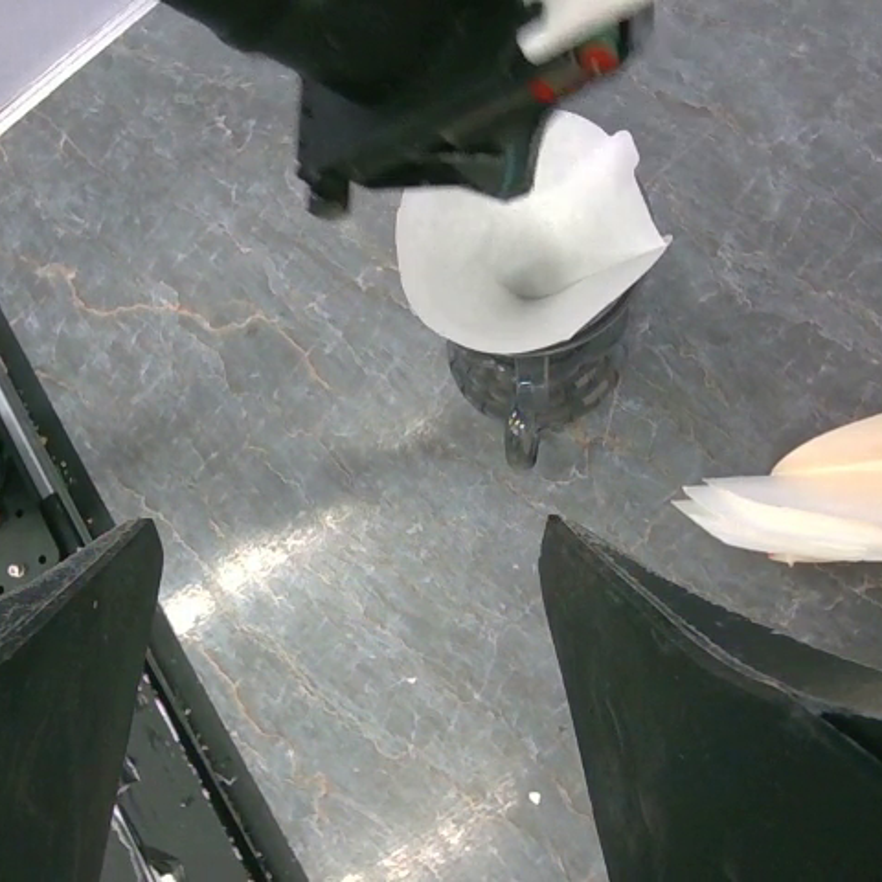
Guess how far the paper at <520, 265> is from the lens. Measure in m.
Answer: The paper at <520, 265> sits about 0.403 m away.
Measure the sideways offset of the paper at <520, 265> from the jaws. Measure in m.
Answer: I'd say 0.087 m right.
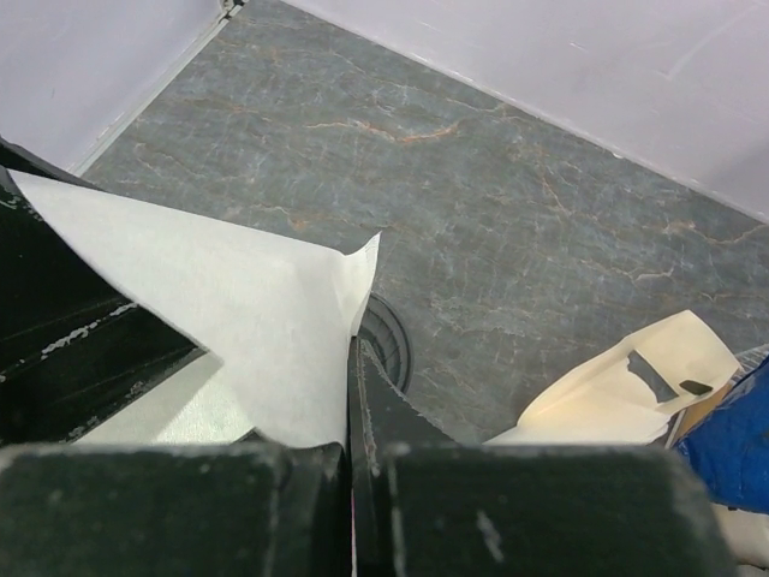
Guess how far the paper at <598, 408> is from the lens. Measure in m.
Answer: The paper at <598, 408> sits about 0.422 m away.
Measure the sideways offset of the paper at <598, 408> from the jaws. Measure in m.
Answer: I'd say 0.203 m right.
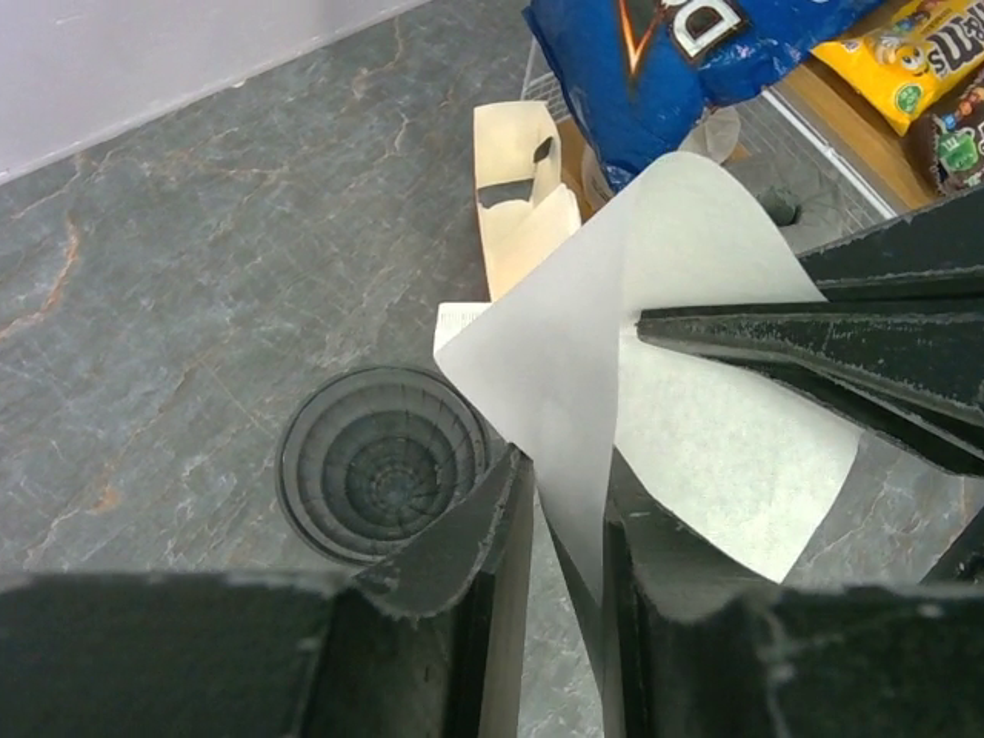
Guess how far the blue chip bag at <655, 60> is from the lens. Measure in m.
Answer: The blue chip bag sits about 0.363 m away.
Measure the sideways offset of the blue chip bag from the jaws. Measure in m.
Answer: I'd say 0.051 m right.
